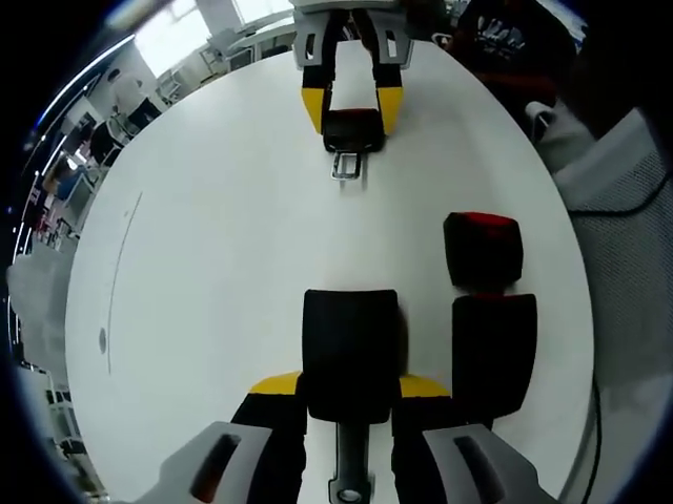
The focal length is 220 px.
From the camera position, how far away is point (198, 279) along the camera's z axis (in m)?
0.165

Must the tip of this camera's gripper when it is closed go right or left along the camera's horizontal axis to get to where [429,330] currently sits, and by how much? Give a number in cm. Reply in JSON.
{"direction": "right", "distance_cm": 4.8}

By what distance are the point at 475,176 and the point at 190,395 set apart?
12.30 inches

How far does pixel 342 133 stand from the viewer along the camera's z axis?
164 mm

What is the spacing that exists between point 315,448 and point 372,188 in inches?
7.77

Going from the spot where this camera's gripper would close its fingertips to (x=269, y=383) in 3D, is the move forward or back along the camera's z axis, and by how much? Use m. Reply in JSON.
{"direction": "back", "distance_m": 0.028}

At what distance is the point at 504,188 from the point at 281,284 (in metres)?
0.203

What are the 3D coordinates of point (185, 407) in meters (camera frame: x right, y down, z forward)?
(-0.145, 0.125, 0.130)

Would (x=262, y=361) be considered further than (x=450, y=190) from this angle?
No

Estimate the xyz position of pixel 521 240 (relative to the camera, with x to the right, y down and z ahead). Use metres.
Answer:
(0.110, -0.017, 0.109)

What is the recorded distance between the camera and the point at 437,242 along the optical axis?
0.482 feet

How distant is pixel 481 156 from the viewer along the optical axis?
0.166m

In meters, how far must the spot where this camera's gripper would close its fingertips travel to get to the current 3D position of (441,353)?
0.056

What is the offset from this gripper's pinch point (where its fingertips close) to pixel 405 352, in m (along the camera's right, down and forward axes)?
(0.032, -0.006, 0.012)

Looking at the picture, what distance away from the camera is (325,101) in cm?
15.5

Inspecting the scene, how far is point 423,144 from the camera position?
0.579 ft

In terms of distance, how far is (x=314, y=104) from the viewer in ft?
0.507

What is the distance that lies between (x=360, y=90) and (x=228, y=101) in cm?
25.2

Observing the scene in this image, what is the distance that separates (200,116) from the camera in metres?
0.285

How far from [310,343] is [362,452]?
0.081 m

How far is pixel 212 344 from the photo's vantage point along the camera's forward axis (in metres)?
0.145

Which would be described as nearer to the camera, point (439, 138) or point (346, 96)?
point (439, 138)

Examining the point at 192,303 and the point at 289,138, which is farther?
the point at 289,138

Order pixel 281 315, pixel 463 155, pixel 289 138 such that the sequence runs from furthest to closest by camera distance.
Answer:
pixel 289 138 → pixel 463 155 → pixel 281 315

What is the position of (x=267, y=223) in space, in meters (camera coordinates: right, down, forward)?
(-0.065, -0.036, 0.170)

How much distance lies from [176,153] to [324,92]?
0.284 metres

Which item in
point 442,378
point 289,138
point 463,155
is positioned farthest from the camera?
point 289,138
